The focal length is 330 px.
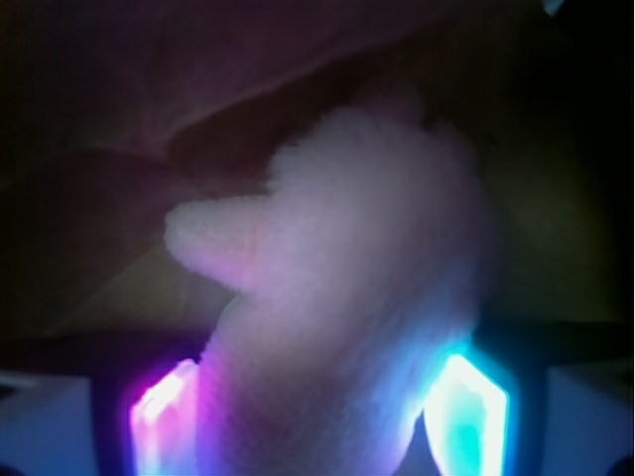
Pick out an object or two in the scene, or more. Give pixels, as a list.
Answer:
- pale fuzzy bunny [347,288]

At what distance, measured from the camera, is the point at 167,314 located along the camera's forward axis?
0.272 ft
